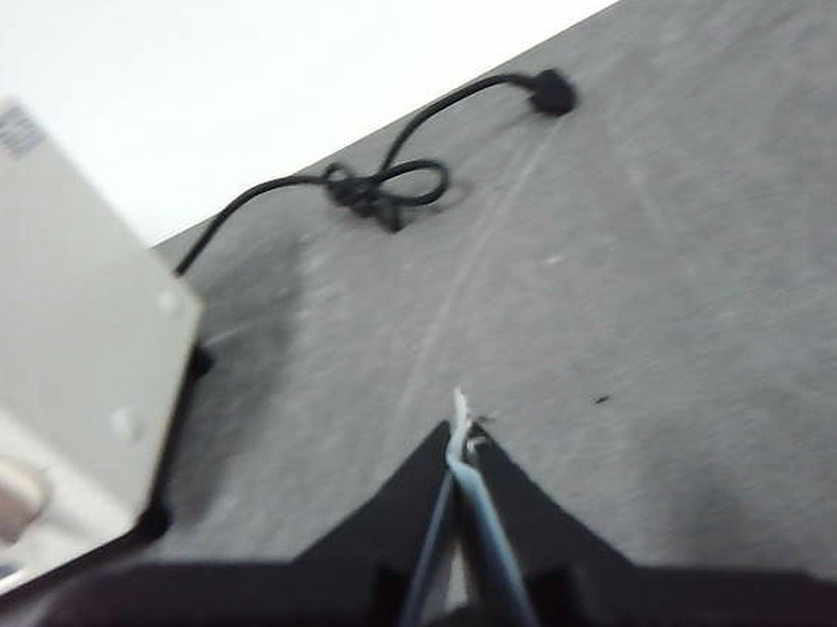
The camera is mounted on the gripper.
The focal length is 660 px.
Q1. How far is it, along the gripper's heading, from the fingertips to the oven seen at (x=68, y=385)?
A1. around 15.8 cm

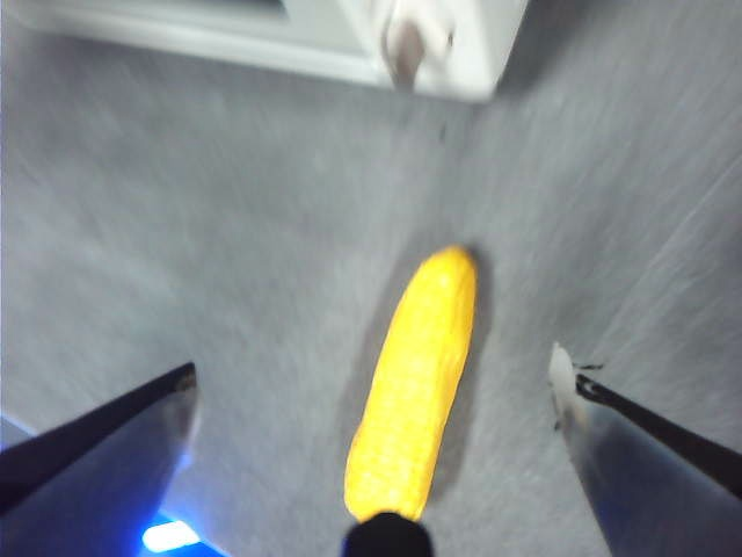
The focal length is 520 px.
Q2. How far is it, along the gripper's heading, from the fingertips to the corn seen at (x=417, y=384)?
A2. around 9.0 cm

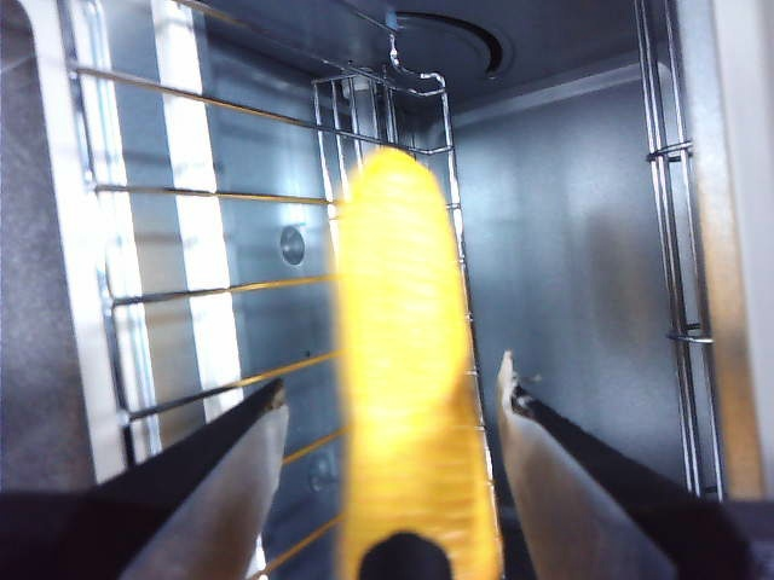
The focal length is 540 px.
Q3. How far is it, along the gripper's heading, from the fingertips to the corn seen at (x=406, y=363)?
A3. around 3.3 cm

